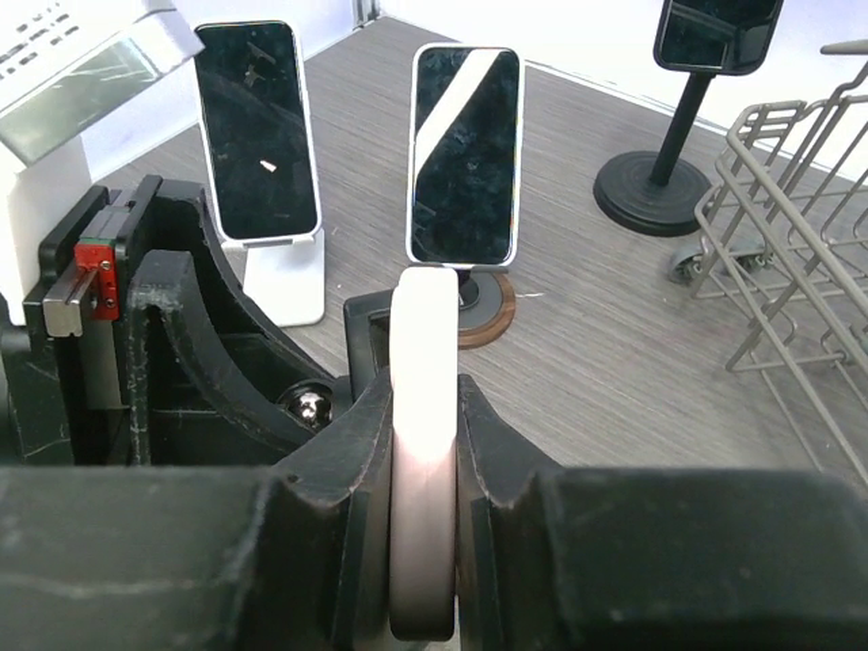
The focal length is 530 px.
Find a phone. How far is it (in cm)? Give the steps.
Location: (468, 88)
Edge pixels: (460, 268), (469, 47)
Apparent size = sqrt((469 - 460)**2 + (268 - 47)**2) = 221 px
Actual size ~ 14.7 cm
Distance from the camera = focal length * actual size / apparent size = 530 * 14.7 / 221 = 35.3 cm
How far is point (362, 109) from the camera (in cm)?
60.5
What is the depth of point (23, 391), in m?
0.116
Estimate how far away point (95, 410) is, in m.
0.136
